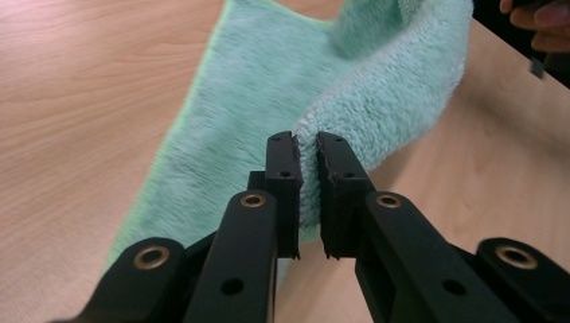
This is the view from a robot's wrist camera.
(1) how far away is the point at (206, 85) from the camera in this shot
(A) 0.190 m (B) 0.048 m (C) 0.024 m (D) 0.096 m
Solution: A
(2) Looking at this photo, what's the depth of the point at (338, 117)?
(A) 0.133 m (B) 0.066 m (C) 0.016 m (D) 0.033 m
Solution: A
(3) How much distance separates the camera from the point at (480, 203)?
(A) 0.123 m (B) 0.221 m (C) 0.068 m
Solution: B
(4) How far back from the lens is the point at (526, 88)?
(A) 0.553 m (B) 0.352 m (C) 0.224 m (D) 0.868 m
Solution: B
(5) How far are the point at (526, 88) and the point at (206, 85) from each other?
(A) 0.067 m (B) 0.383 m (C) 0.120 m (D) 0.214 m
Solution: B
(6) Checking: how far is the point at (561, 156) from my camera right now?
(A) 0.158 m (B) 0.045 m (C) 0.085 m (D) 0.296 m
Solution: D
